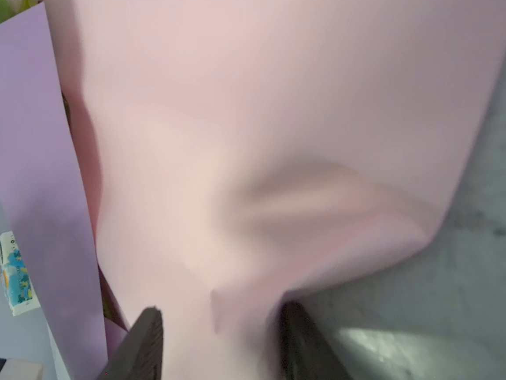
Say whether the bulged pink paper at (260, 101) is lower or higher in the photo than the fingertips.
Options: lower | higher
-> higher
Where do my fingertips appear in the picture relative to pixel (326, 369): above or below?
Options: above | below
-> above
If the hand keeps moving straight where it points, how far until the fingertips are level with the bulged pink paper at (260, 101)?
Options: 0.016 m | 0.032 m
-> 0.016 m
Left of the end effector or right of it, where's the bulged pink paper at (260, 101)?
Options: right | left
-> right
